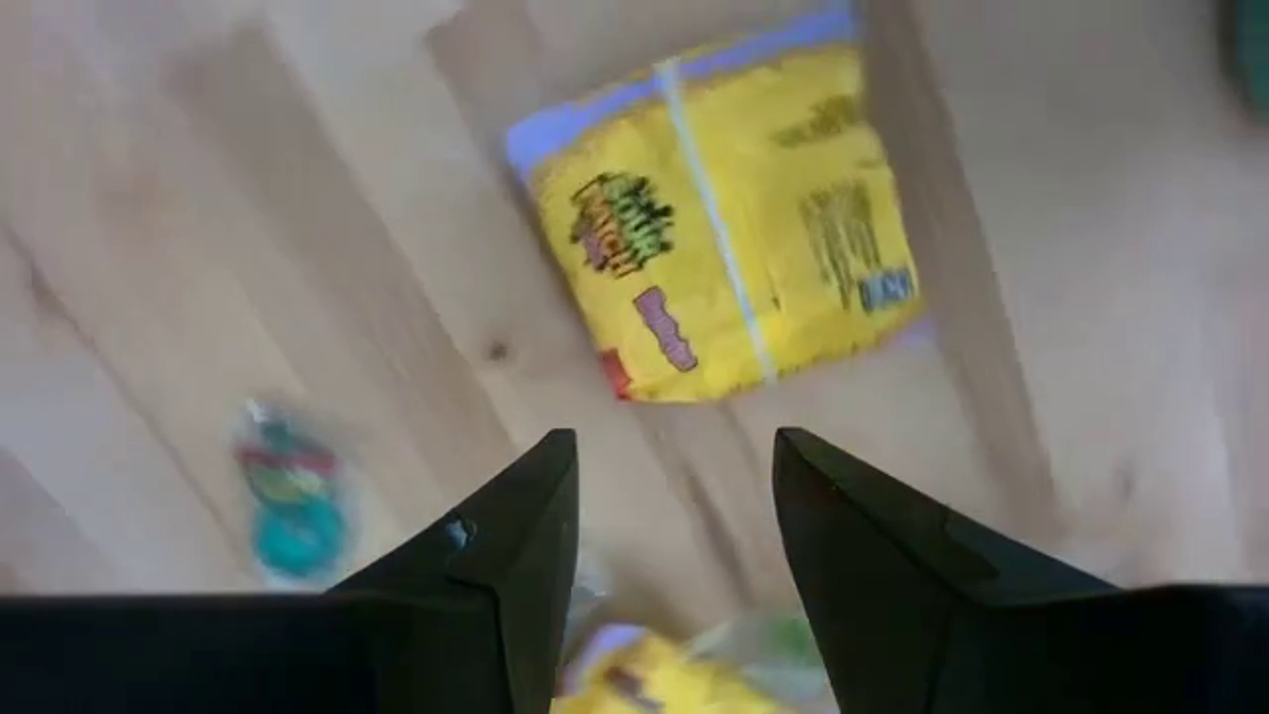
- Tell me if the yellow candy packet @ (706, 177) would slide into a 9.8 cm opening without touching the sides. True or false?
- true
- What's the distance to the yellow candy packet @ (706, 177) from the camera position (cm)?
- 14.6 cm
